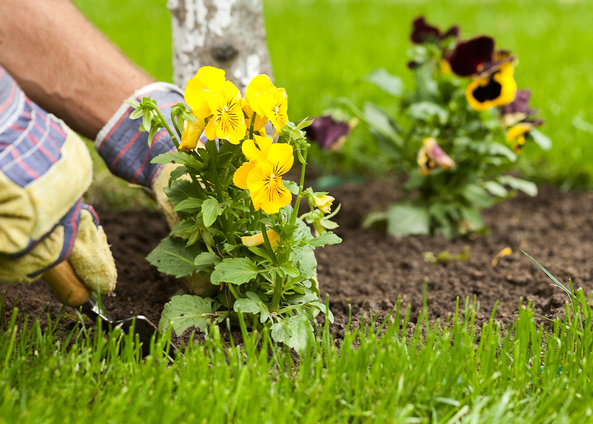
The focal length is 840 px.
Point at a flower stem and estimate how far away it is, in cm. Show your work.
Location: (299, 189)
Endpoints: (293, 223), (306, 149)
Apparent size = √((306 − 293)² + (223 − 149)²) = 75 px
Real size ≈ 6.1 cm
Distance = focal length × real size / apparent size = 840 × 6.1 / 75 = 68.3 cm
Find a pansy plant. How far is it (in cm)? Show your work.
Location: (239, 211)
Endpoints: (218, 69), (275, 339)
Apparent size = √((275 − 218)² + (339 − 69)²) = 276 px
Real size ≈ 22.9 cm
Distance = focal length × real size / apparent size = 840 × 22.9 / 276 = 69.7 cm
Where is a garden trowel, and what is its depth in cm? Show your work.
Location: (93, 307)
Endpoints: (44, 272), (173, 354)
Apparent size = √((173 − 44)² + (354 − 272)²) = 153 px
Real size ≈ 12.8 cm
Distance = focal length × real size / apparent size = 840 × 12.8 / 153 = 70.3 cm
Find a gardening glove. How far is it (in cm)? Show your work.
Location: (139, 155)
Endpoints: (132, 95), (191, 293)
Apparent size = √((191 − 132)² + (293 − 95)²) = 207 px
Real size ≈ 19.1 cm
Distance = focal length × real size / apparent size = 840 × 19.1 / 207 = 77.5 cm
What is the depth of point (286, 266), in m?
0.696
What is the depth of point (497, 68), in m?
0.971
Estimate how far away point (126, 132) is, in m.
0.780
